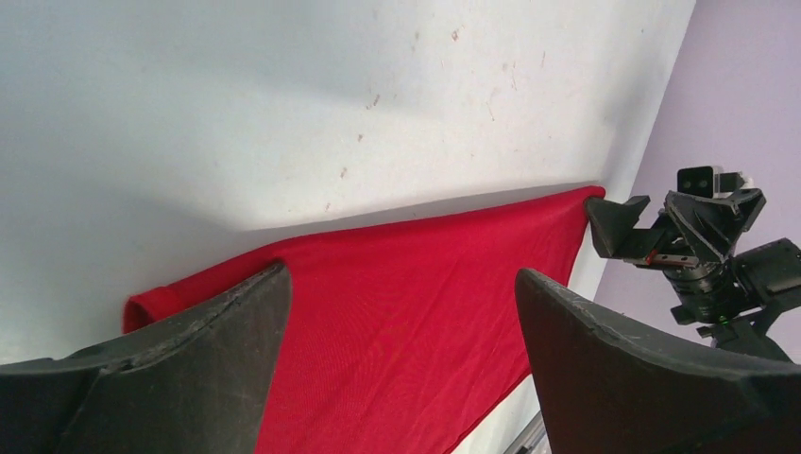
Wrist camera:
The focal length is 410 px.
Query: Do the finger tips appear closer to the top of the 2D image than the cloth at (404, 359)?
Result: Yes.
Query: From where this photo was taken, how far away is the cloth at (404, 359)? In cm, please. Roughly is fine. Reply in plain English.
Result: Looks like 25 cm.
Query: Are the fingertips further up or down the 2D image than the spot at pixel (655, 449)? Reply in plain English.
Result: In the 2D image, the fingertips appear further up.
